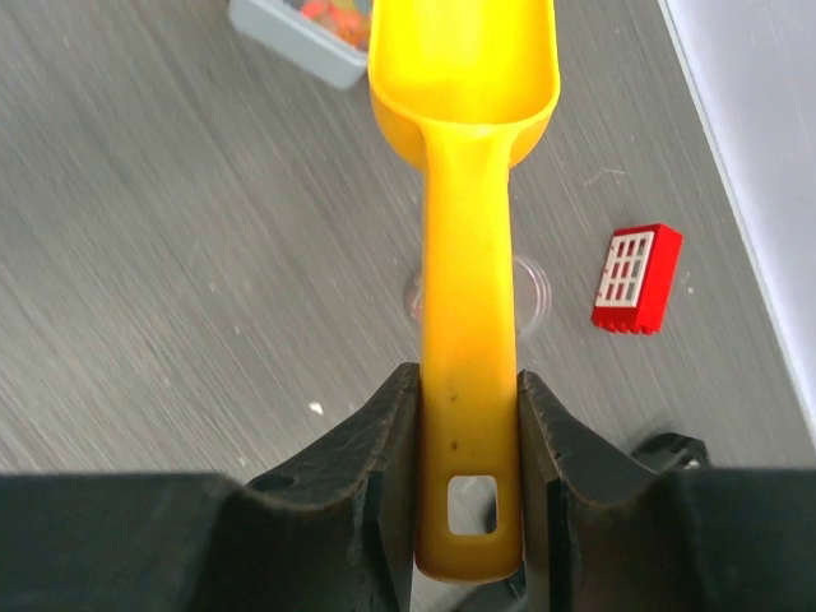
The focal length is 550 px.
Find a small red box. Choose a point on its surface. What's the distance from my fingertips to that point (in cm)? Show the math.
Where the fingertips would meet: at (469, 380), depth ≈ 14.9 cm
Small red box: at (647, 247), depth ≈ 50.7 cm
Forward = object depth − fingertip depth = 50.7 − 14.9 = 35.8 cm
Right of the fingertips ≈ 15.6 cm
Down from the fingertips ≈ -7.8 cm
Total distance = √(forward² + right² + down²) = √(35.8² + 15.6² + (-7.8)²) = 39.8 cm
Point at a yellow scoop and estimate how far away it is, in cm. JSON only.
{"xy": [462, 64], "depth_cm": 18.8}
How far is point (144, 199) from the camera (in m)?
0.367
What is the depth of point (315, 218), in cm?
42.1
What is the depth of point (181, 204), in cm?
37.8
